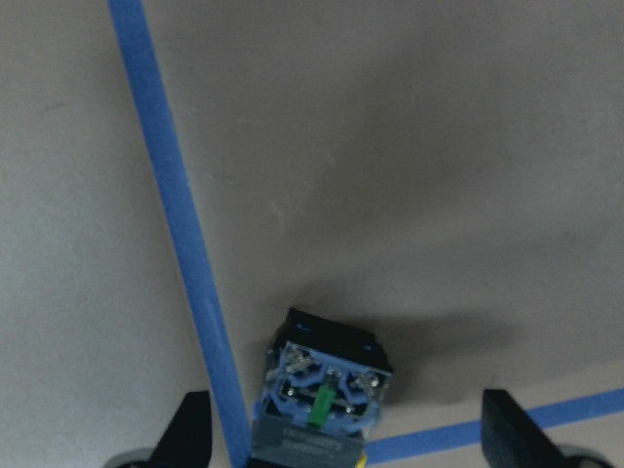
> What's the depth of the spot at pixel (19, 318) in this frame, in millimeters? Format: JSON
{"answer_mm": 152}
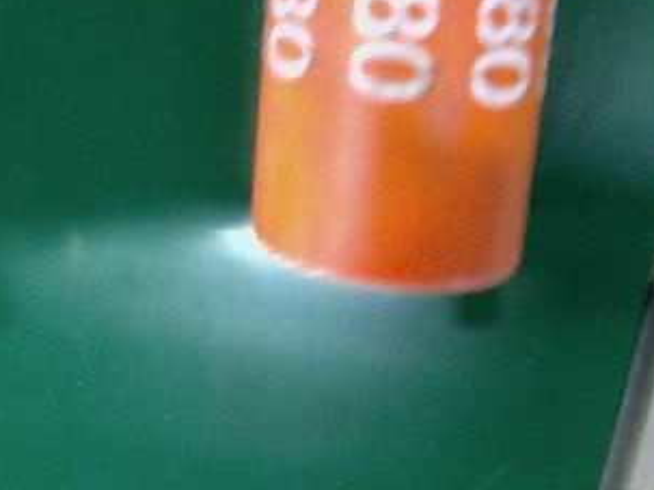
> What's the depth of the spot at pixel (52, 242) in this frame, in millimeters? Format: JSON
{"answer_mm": 191}
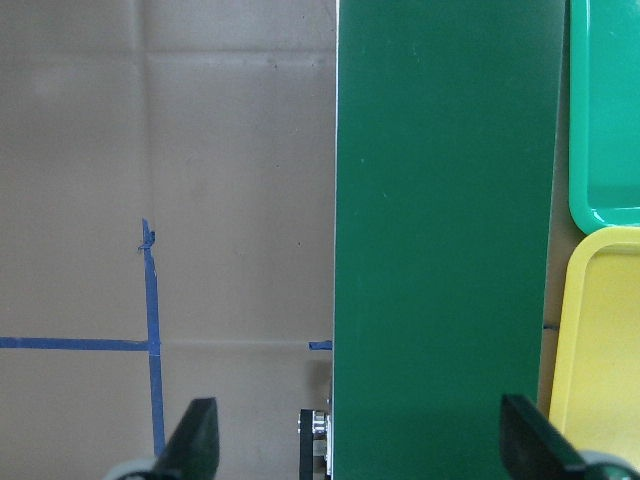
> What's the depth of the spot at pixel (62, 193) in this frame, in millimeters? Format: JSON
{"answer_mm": 394}
